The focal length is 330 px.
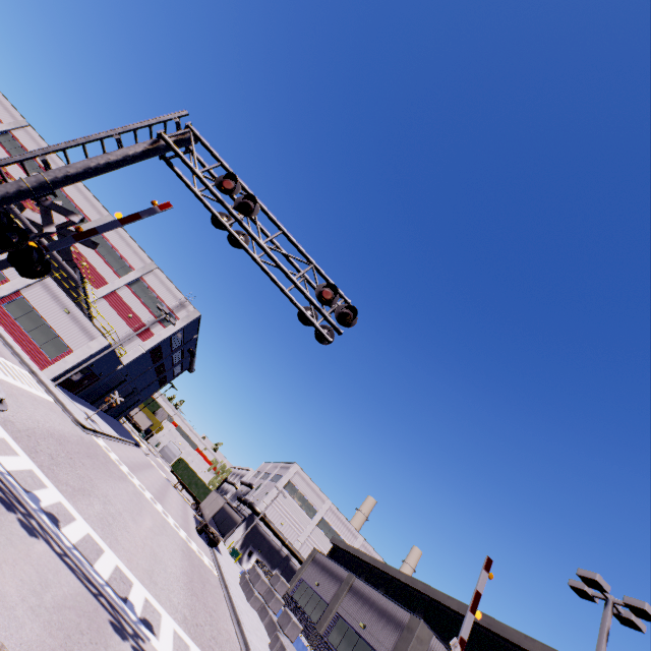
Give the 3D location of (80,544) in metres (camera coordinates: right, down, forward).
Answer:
(-7.24, 6.49, 9.63)

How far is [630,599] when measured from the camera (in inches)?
419

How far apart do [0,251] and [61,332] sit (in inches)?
947

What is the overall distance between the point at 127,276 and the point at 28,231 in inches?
1348

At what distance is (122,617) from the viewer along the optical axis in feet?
27.8

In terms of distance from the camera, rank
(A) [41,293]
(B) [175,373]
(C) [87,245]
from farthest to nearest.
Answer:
(B) [175,373] → (A) [41,293] → (C) [87,245]

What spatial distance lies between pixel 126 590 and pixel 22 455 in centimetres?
568

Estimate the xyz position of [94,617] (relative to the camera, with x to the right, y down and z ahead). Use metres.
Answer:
(-5.28, 6.68, 7.43)

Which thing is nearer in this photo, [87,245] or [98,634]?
[98,634]

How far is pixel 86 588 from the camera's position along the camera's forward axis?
8117mm

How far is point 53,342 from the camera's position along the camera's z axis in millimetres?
27219

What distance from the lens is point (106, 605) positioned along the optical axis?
27.1 feet

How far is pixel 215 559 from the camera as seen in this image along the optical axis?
2962 centimetres

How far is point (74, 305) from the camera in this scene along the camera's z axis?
94.0ft

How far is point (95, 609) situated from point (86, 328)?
2658 centimetres

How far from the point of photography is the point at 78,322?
2831 centimetres

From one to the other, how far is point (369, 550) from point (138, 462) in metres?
39.4

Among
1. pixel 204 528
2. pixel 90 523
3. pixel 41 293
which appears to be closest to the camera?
pixel 90 523

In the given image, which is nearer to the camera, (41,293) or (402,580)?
(41,293)

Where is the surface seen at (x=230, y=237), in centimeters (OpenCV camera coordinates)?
(-304, -281, 1039)

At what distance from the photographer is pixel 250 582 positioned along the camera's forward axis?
27984mm

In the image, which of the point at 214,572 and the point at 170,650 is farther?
the point at 214,572

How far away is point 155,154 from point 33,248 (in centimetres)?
409
